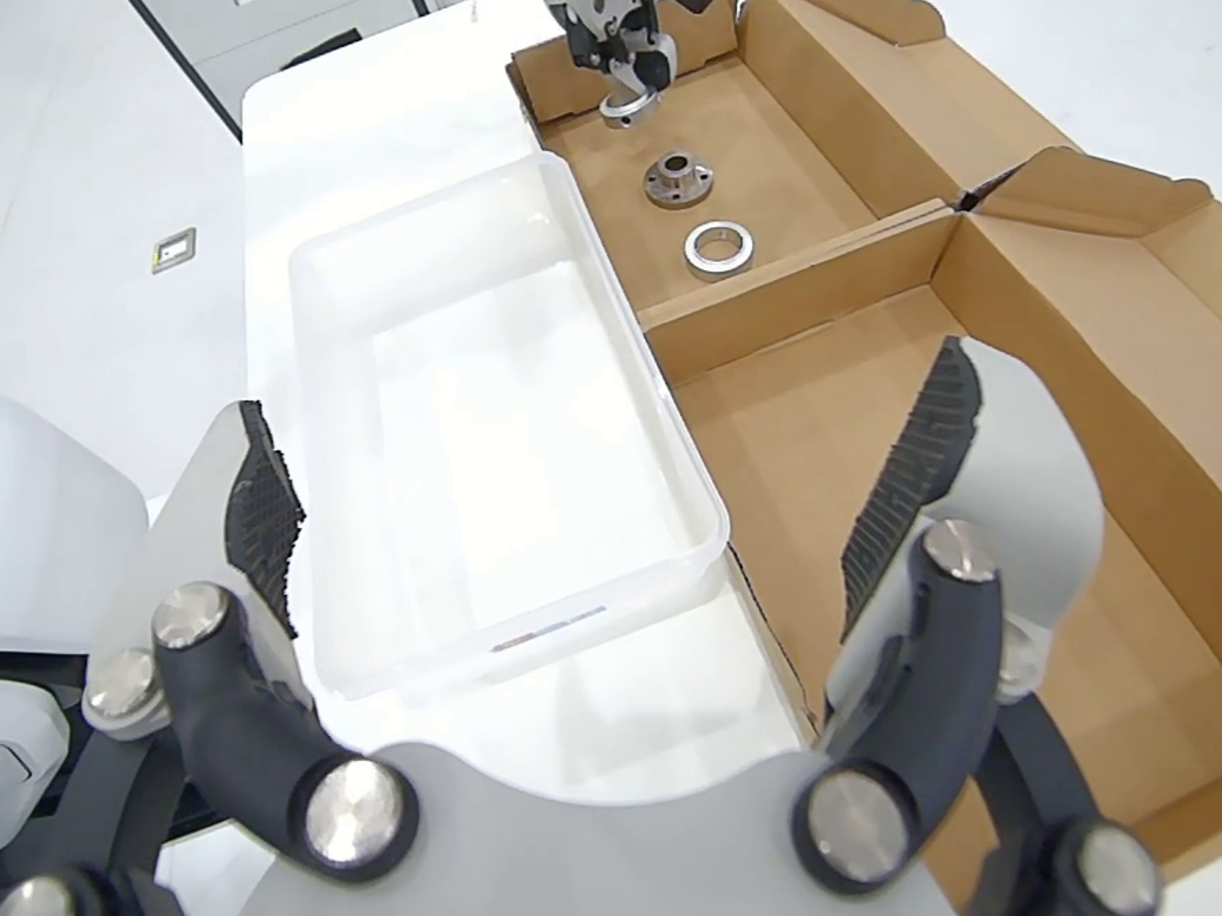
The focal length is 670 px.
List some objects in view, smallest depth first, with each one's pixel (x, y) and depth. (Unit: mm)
1. clear plastic bin: [505, 477], 436 mm
2. silver metal ring: [714, 250], 499 mm
3. silver metal ring: [614, 112], 553 mm

